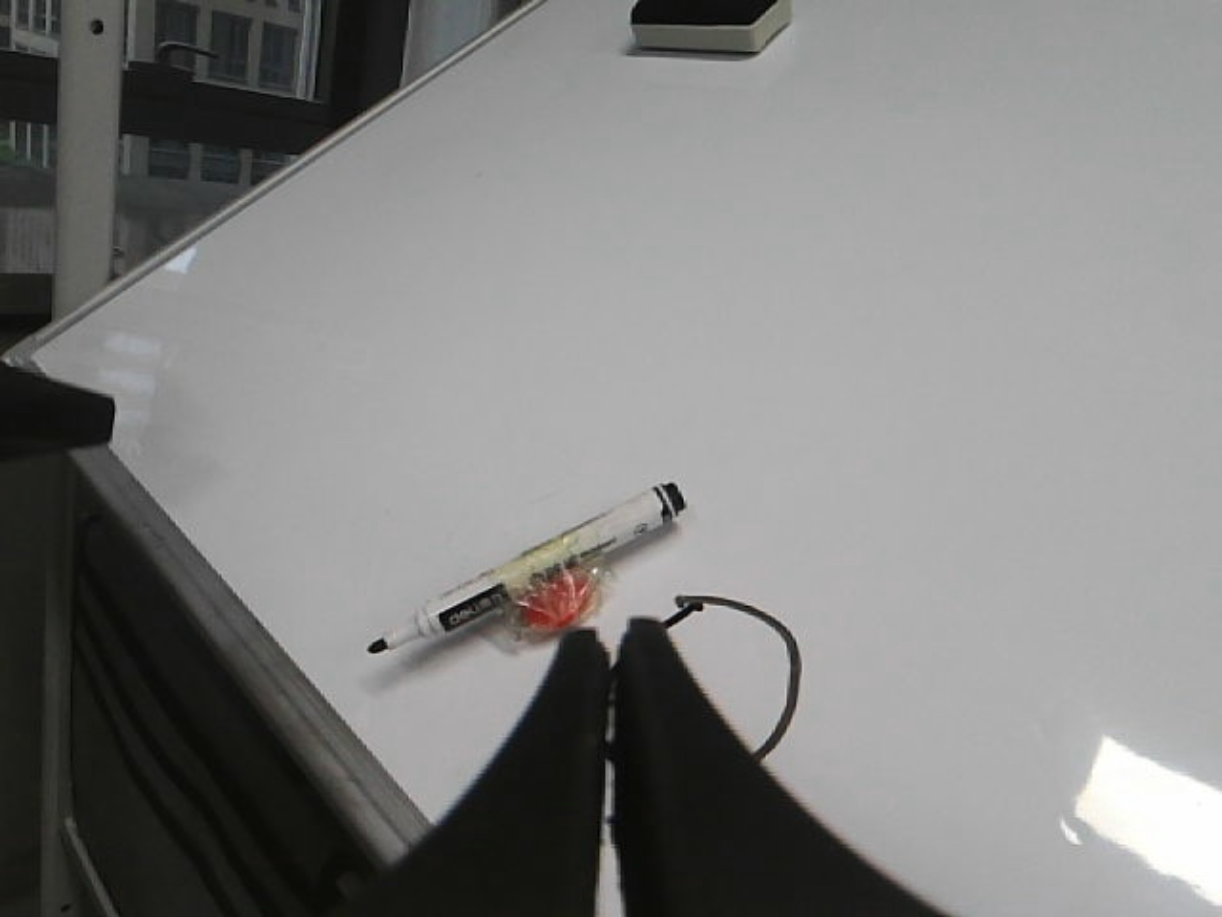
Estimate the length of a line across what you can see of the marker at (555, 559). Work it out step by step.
Physical span ≈ 13.7 cm
Endpoints: (374, 653), (681, 494)
Span in the image = √((681 - 374)² + (653 - 494)²) = 346 px
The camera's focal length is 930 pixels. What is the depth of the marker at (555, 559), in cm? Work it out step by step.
Distance from the camera = focal length × physical span / span in the image = 930 × 13.7 / 346 = 36.8 cm
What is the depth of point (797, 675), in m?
0.335
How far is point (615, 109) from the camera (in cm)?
67.2
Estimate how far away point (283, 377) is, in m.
0.555
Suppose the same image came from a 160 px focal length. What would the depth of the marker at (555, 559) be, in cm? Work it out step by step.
Distance from the camera = focal length × physical span / span in the image = 160 × 13.7 / 346 = 6.3 cm
